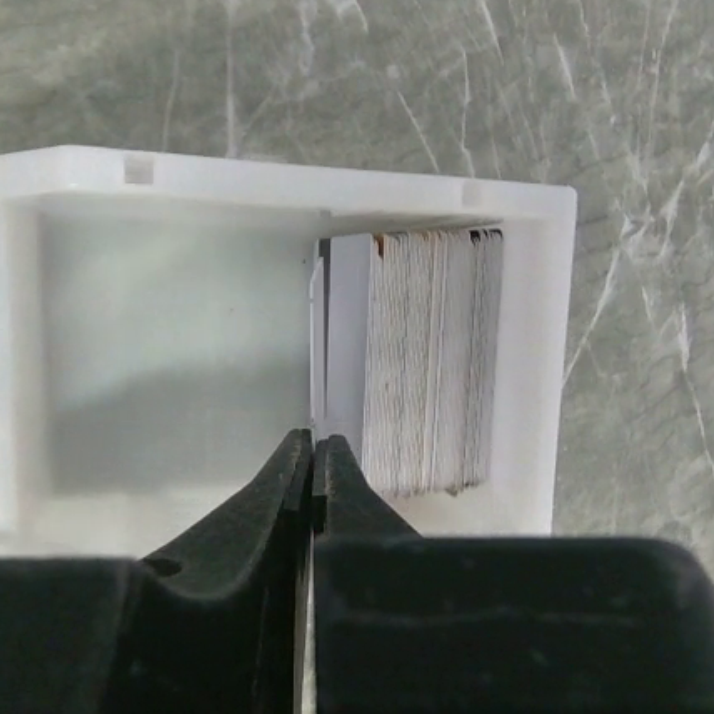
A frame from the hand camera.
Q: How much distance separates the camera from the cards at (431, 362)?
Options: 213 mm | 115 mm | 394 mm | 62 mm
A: 213 mm
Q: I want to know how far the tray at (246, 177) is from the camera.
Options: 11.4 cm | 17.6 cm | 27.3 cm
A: 17.6 cm
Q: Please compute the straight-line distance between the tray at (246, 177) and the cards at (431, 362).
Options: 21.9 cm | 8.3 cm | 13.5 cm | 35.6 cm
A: 8.3 cm
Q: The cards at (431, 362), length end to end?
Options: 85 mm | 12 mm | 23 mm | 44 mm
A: 85 mm
